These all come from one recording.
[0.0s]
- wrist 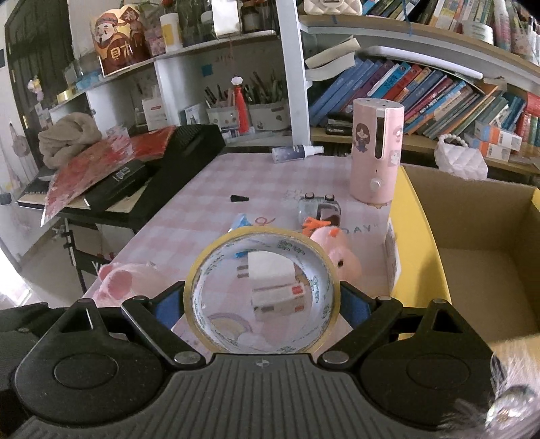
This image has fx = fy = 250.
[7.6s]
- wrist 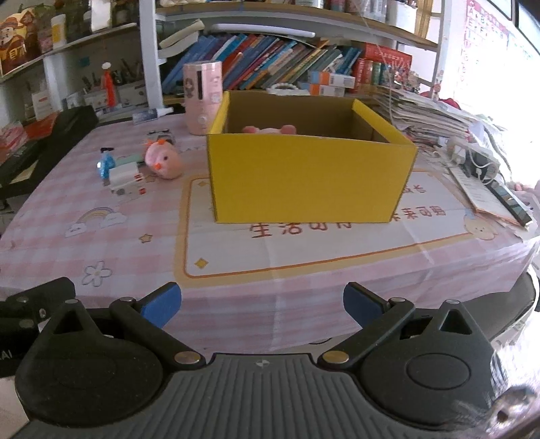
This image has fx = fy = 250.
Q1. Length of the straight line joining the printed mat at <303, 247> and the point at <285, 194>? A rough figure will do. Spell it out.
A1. six centimetres

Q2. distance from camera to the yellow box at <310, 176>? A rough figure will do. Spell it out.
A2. twenty-seven centimetres

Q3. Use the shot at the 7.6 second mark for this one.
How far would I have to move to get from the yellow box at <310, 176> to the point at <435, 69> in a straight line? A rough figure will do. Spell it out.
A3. eighty-three centimetres

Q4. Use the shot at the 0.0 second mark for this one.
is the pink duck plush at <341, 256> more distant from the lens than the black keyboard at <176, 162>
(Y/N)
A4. N

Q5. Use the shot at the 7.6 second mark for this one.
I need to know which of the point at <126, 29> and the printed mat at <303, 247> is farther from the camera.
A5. the point at <126, 29>

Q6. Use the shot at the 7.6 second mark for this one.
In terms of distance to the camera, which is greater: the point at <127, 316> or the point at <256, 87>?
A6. the point at <256, 87>

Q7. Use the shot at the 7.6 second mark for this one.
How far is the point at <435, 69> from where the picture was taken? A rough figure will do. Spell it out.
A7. sixty-one centimetres

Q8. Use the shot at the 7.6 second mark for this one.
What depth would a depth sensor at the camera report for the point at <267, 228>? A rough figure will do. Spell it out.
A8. thirty-one centimetres

